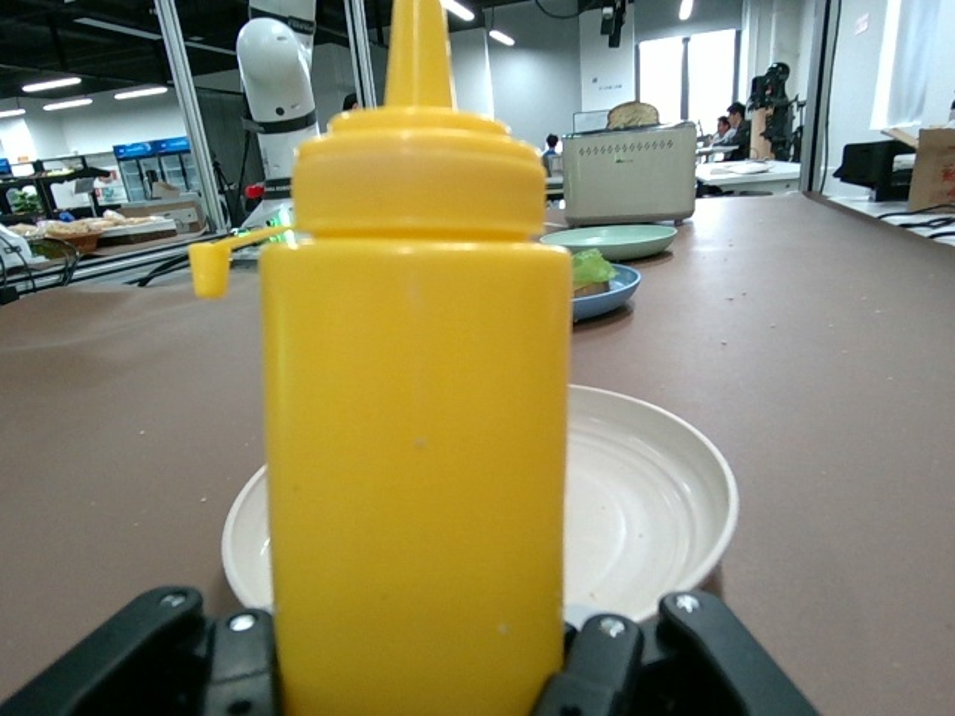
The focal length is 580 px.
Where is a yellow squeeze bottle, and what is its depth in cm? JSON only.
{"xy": [415, 319], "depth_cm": 7.3}
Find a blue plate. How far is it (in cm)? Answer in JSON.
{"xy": [588, 306], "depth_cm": 50.8}
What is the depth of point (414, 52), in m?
0.085
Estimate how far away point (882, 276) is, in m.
0.590
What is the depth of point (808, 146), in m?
1.390
